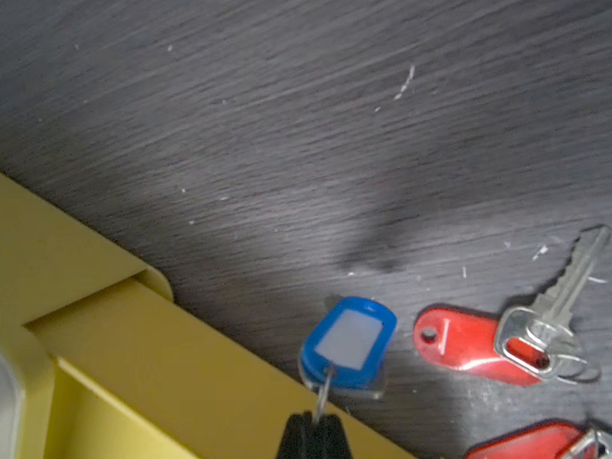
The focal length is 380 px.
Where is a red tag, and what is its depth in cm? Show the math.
Position in the image: (454, 336)
Edge pixels: (472, 373), (486, 317)
Size in the image = sqrt((486 - 472)**2 + (373 - 317)**2) = 58 px
Physical size ~ 2.2 cm
Distance = focal length * physical size / size in the image = 380 * 2.2 / 58 = 14.4 cm
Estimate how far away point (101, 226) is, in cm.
19.7
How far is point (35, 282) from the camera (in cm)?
15.0
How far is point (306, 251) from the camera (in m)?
0.16
